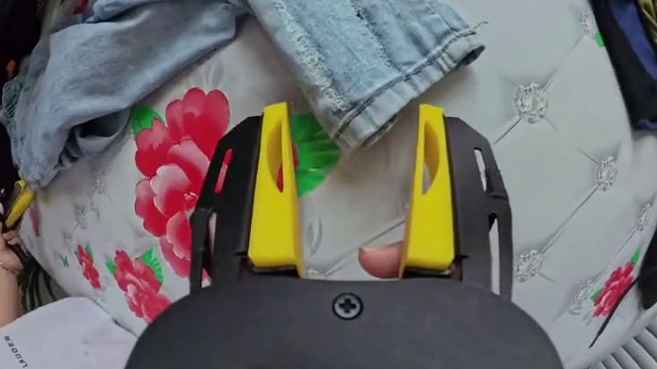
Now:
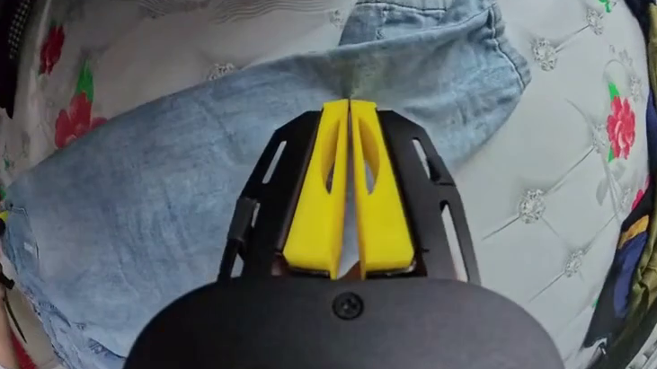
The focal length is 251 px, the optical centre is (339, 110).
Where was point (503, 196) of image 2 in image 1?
out of view
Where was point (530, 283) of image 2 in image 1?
out of view
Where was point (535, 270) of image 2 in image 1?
out of view
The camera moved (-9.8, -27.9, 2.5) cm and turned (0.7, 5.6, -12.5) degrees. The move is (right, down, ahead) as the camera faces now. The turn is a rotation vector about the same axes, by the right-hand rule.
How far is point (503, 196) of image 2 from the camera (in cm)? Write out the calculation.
Same point in image 1: out of view, so can't triangulate
Depth by eye: about 18.6 cm
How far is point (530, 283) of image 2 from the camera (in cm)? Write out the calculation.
Same point in image 1: out of view, so can't triangulate
Depth by eye: about 17.5 cm
